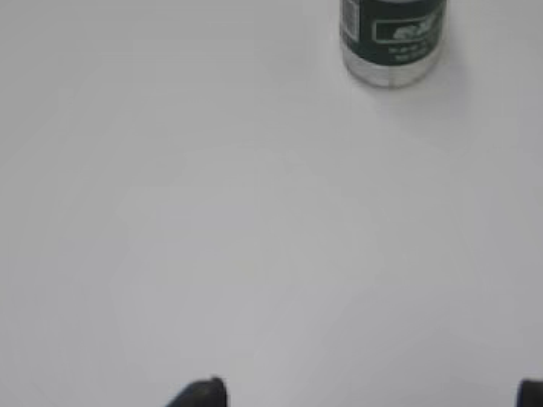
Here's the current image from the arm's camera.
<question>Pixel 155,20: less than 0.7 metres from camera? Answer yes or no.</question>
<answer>yes</answer>
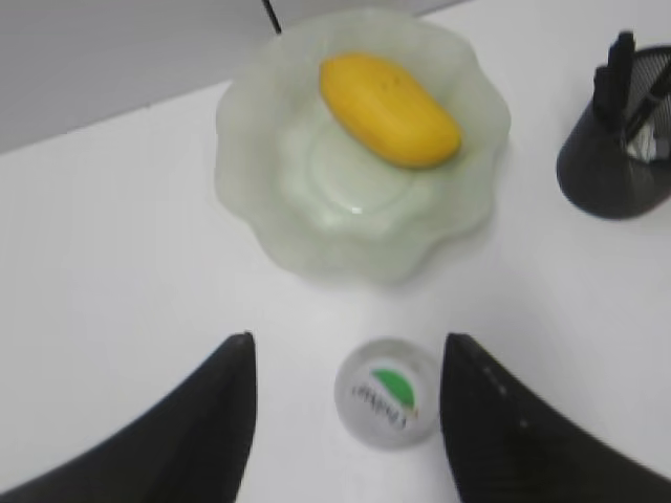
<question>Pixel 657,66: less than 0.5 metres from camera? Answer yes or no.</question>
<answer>yes</answer>
